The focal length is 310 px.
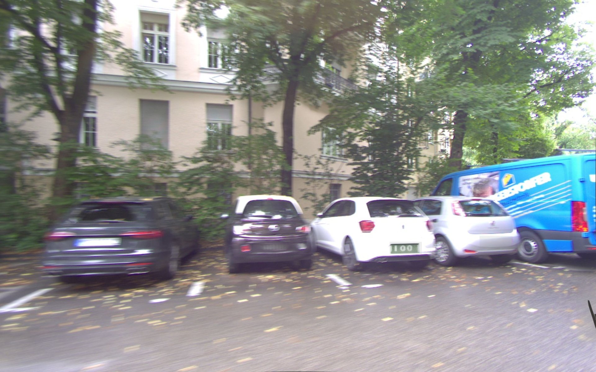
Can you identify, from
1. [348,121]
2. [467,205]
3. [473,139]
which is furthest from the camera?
[473,139]

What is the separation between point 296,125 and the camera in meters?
15.0

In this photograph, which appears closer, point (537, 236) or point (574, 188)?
point (574, 188)

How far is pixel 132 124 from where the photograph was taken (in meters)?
14.4

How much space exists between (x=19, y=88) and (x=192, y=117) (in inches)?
289

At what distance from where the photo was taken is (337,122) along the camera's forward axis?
1171 centimetres

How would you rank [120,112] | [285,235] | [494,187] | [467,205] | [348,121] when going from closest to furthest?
[285,235] → [467,205] → [494,187] → [348,121] → [120,112]

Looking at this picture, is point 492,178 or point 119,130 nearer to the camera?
point 492,178

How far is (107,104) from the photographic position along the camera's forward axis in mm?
14158

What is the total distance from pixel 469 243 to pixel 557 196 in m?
2.10

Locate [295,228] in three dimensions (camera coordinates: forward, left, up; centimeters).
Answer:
(587, 10, -74)

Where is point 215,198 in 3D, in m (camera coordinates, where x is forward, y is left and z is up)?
(9.60, 2.66, -0.31)

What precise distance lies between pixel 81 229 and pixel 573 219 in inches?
343

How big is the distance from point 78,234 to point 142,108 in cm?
1200

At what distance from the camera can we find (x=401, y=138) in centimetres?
1101

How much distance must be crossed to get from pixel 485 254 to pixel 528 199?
1.52m

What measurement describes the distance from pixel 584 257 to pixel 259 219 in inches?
293

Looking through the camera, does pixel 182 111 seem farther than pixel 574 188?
Yes

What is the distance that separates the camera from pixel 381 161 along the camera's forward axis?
10688 mm

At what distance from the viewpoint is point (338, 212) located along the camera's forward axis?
260 inches

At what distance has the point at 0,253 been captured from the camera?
746 centimetres

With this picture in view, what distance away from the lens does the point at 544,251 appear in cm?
756

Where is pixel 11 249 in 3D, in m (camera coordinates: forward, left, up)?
(7.64, 7.22, -1.48)
